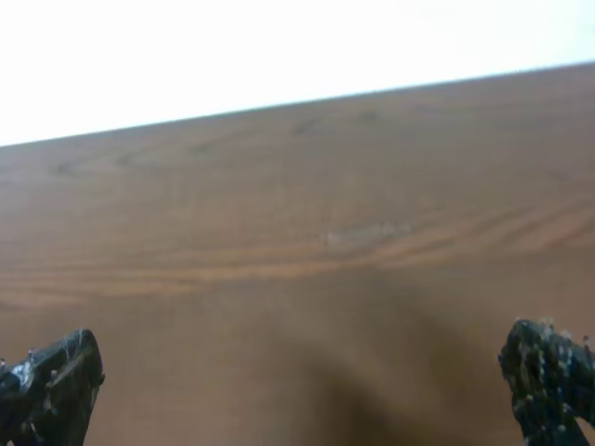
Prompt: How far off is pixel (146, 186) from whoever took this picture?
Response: 48.1 cm

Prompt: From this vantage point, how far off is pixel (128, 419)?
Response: 26.3 cm

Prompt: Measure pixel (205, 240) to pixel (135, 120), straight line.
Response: 32.4 cm

